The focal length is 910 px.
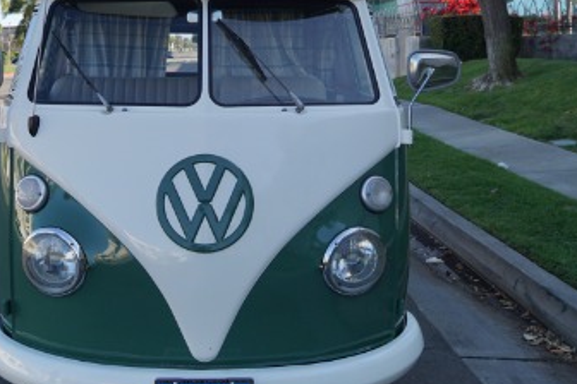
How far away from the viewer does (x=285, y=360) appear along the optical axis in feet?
12.1

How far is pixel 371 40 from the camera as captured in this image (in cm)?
439

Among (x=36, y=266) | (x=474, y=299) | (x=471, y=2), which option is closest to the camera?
(x=36, y=266)

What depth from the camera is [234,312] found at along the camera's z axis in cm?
362

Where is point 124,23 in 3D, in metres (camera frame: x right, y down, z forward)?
(-0.76, -0.79, 4.20)

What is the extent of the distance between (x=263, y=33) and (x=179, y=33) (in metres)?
0.39

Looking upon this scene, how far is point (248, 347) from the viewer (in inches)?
144

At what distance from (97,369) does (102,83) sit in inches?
52.4

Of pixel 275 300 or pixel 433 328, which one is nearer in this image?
pixel 275 300

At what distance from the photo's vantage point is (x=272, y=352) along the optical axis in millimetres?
3677

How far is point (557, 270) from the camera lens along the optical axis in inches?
250

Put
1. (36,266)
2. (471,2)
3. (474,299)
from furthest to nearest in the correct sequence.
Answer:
1. (471,2)
2. (474,299)
3. (36,266)

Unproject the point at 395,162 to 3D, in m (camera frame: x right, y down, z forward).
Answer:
(0.46, -0.13, 4.03)

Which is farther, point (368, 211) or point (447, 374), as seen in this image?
point (447, 374)

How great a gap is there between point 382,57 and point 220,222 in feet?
4.42

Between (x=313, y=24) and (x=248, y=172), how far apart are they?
990 millimetres

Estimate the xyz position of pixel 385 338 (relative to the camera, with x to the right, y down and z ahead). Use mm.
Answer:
(410, 624, 3958)

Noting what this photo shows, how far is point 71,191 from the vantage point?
11.9 feet

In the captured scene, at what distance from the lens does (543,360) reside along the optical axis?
5.30 m

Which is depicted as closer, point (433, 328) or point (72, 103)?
point (72, 103)

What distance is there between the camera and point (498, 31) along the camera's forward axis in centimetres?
1838

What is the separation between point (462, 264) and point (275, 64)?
3754mm

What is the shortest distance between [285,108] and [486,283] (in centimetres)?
343
